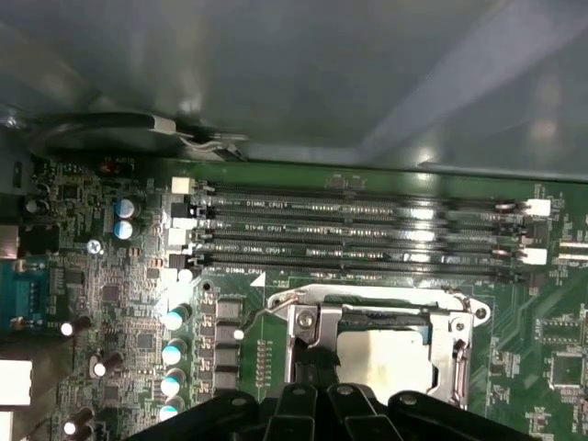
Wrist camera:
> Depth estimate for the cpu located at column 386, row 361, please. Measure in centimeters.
16.2 cm
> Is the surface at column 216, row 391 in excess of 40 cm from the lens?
no
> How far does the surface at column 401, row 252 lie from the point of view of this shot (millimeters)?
167 mm
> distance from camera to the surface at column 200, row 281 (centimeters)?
16.5 cm
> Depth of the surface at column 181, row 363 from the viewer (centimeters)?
16.6 cm
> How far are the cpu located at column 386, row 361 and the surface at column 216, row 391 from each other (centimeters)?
7.7 cm
